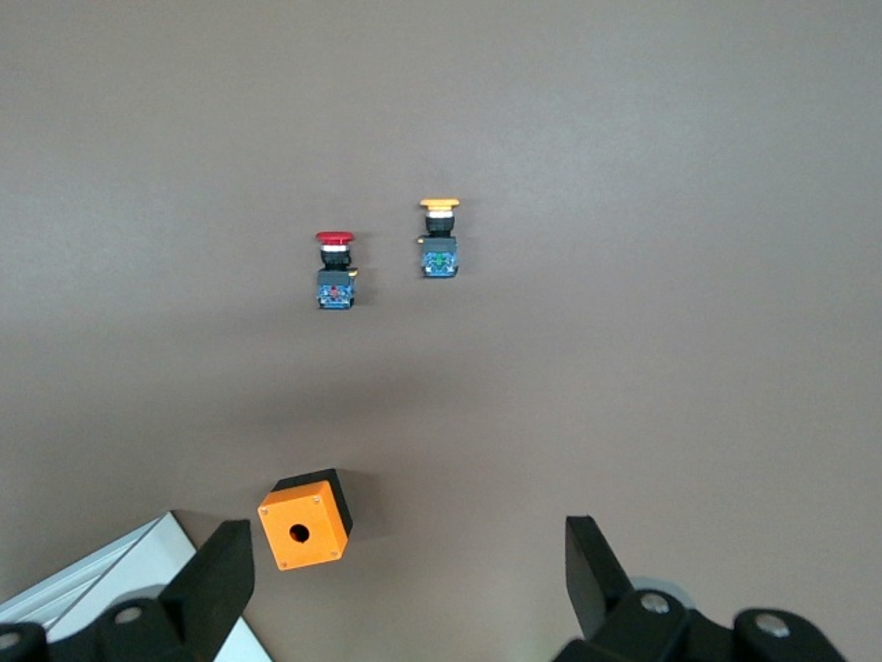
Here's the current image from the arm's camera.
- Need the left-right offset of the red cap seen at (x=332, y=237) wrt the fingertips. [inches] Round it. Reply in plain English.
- Relative to the jaws, the side-to-side position of the red cap seen at (x=332, y=237) is 4 inches left.
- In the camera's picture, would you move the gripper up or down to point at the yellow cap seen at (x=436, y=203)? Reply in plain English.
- Per the wrist feed, pointing the jaws at the yellow cap seen at (x=436, y=203) needs a move up.
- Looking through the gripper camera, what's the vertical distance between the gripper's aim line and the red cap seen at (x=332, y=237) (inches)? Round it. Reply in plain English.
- In the wrist view, the vertical jog that puts the tool tip in line with the red cap seen at (x=332, y=237) is 4 inches up.
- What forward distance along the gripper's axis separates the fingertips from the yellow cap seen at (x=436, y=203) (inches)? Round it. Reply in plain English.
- Projected onto the approach axis, the distance from the fingertips to the yellow cap seen at (x=436, y=203) comes to 15 inches.
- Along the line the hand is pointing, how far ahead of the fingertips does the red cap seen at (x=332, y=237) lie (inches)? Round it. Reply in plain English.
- The gripper's remaining advance to be level with the red cap seen at (x=332, y=237) is 15 inches.
